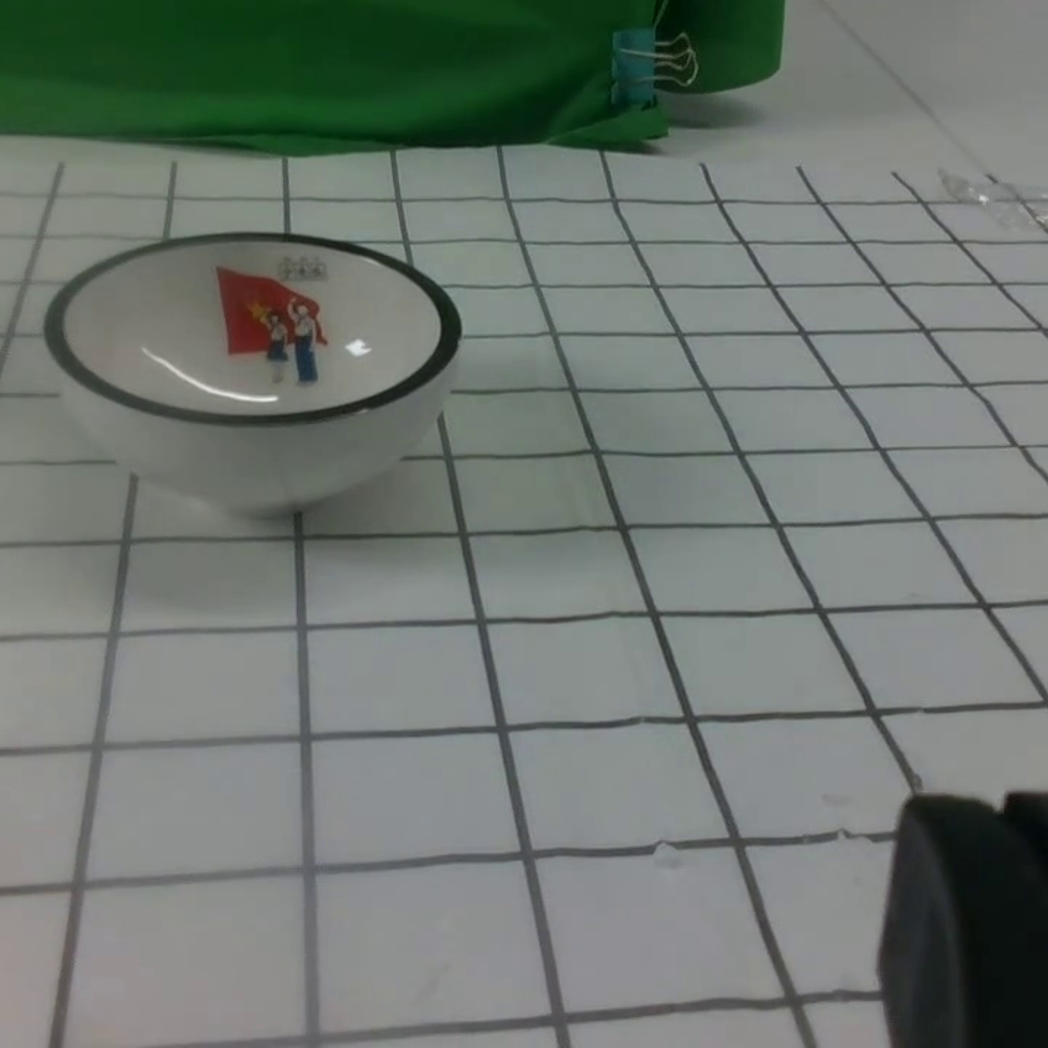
How wide does the bowl located at (252, 348) measure?
Around 4.2 in.
